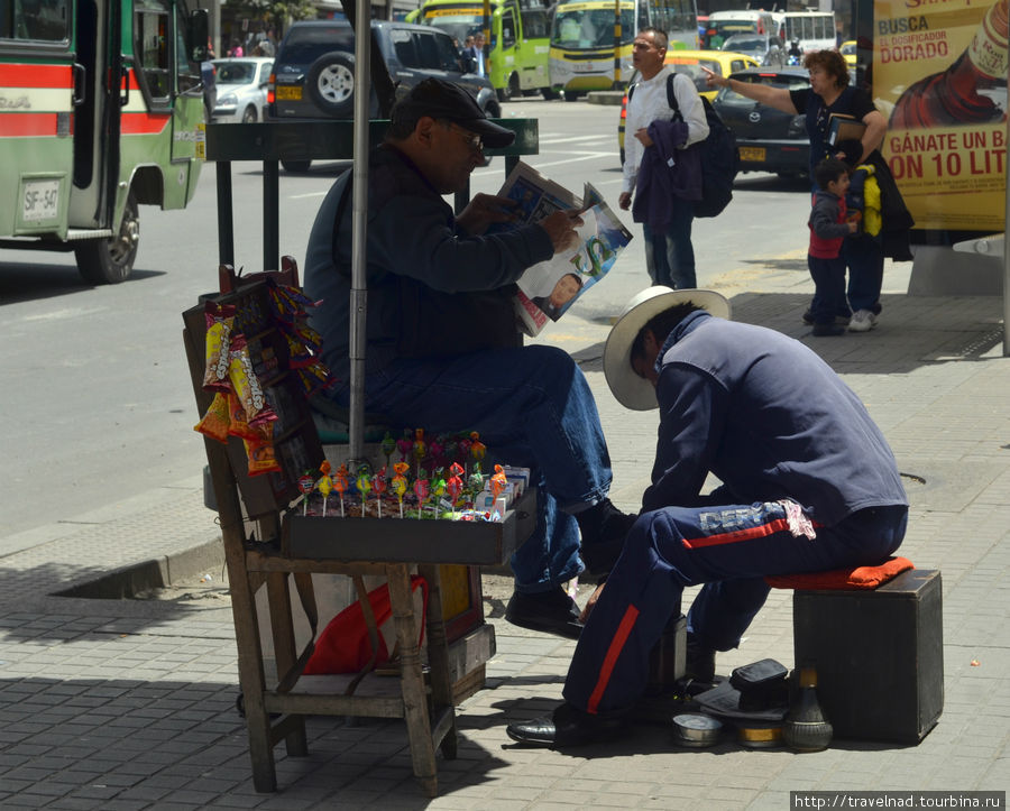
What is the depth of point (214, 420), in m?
7.56
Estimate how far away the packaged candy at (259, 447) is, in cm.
766.8
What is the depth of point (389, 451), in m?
8.62
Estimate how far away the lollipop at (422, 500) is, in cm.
761.0
